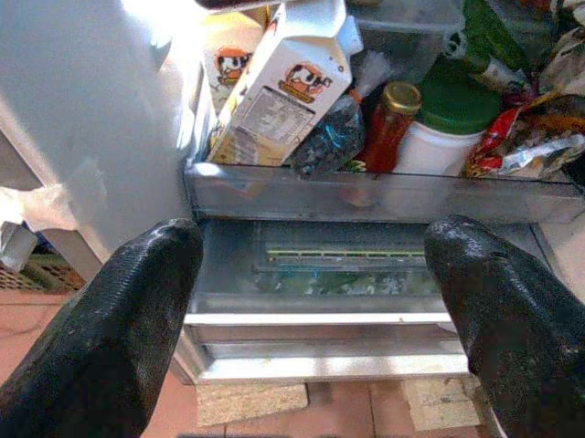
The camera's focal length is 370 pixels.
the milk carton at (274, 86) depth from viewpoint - 30.2 centimeters
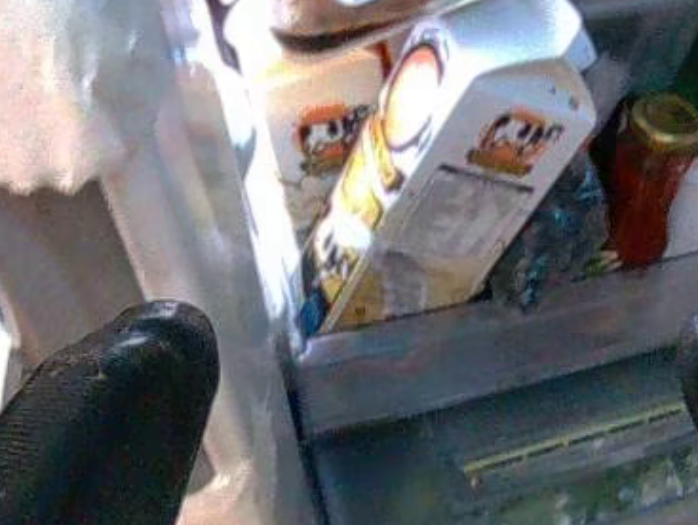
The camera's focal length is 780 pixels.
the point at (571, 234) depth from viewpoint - 38.6 centimeters
